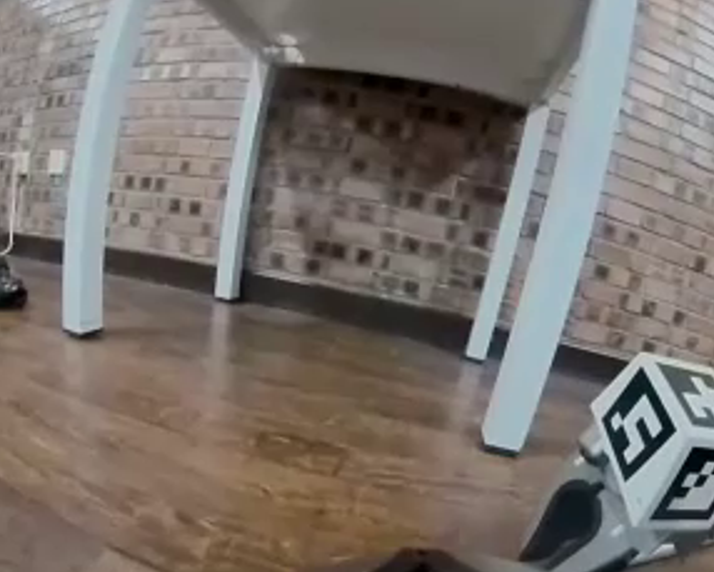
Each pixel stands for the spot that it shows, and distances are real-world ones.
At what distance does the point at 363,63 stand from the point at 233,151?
1.480 ft

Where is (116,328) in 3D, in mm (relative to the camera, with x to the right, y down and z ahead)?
(-478, 67, 701)

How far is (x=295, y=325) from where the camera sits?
38.22 inches

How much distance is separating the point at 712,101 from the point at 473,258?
934 mm

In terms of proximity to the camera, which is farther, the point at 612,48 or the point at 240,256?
the point at 240,256

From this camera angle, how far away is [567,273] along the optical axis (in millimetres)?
412

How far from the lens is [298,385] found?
0.577 m

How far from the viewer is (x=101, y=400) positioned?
1.355 ft

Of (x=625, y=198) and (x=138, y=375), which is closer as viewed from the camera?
(x=138, y=375)

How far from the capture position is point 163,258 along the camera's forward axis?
1.206m

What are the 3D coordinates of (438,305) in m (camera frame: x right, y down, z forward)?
(0.227, 0.053, 1.046)

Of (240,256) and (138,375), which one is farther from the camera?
(240,256)

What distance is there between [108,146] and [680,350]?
4.908 ft

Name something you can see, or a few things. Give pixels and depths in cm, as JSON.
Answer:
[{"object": "white table", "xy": [570, 203], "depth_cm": 40.8}]

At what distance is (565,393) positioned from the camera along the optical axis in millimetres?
786

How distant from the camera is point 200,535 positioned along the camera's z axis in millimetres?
240

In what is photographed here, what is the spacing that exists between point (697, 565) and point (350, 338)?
32.09 inches

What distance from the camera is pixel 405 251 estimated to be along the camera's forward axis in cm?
105.5
